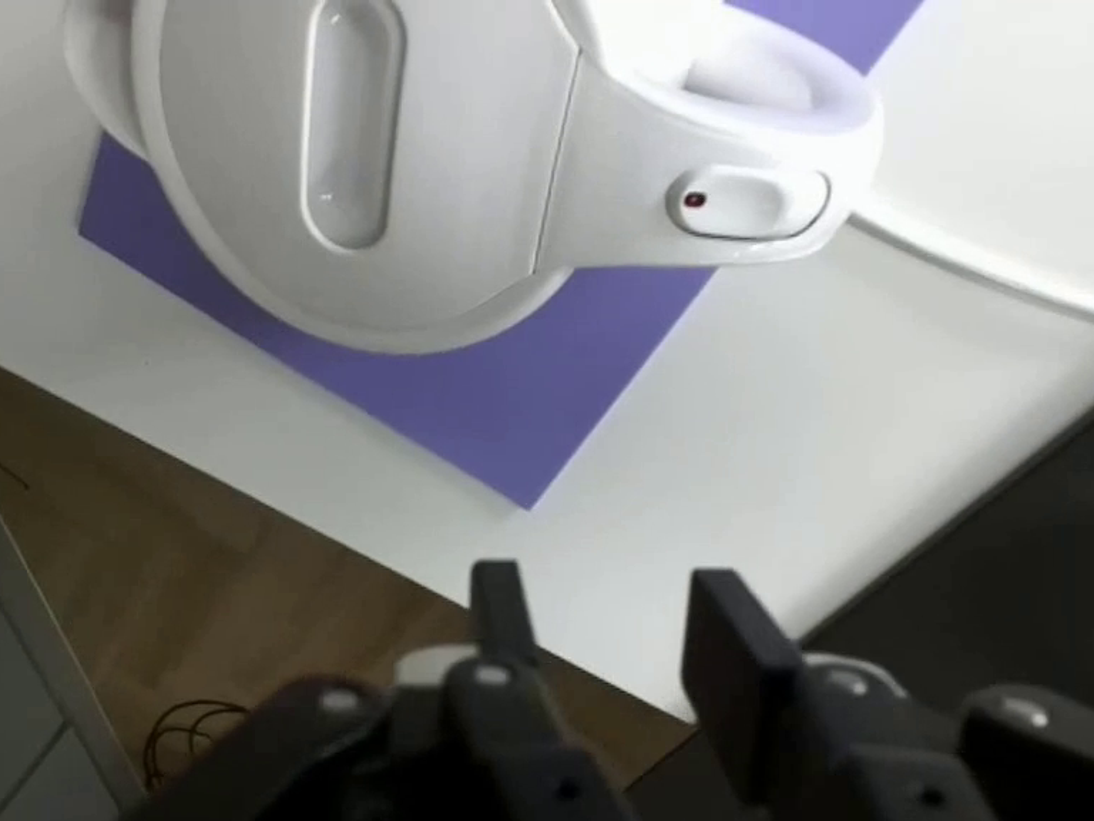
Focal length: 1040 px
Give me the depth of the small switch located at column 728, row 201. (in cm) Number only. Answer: 23.7
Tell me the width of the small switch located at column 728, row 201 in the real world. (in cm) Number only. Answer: 1.5
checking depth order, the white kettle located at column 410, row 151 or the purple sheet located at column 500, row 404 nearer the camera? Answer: white kettle
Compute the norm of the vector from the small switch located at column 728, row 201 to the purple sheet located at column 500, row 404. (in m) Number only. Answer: 0.257
